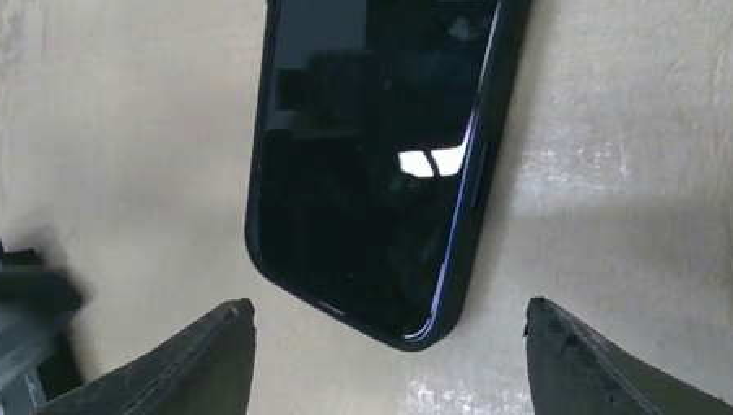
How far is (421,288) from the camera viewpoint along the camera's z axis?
186 mm

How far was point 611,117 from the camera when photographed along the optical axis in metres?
0.159

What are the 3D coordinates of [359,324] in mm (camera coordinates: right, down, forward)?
(-2, 34, 202)

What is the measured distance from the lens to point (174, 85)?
25.4 cm

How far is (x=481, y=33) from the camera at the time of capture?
0.165 metres

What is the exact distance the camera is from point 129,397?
0.092 m

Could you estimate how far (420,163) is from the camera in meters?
0.181

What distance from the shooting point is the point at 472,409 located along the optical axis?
0.196 m

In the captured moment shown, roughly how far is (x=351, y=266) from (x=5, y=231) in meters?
0.233

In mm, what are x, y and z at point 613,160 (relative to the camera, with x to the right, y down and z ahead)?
(57, -11, 161)

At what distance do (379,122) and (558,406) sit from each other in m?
0.095

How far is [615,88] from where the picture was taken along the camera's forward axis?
0.158 meters

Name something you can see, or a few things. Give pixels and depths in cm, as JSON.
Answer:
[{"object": "phone case", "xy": [473, 196], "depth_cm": 17.4}]

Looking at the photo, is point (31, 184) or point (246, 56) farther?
point (31, 184)

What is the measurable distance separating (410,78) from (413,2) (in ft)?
0.061

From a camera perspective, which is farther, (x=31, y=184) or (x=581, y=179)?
(x=31, y=184)

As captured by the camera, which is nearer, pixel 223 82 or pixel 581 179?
pixel 581 179

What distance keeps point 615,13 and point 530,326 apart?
0.236ft
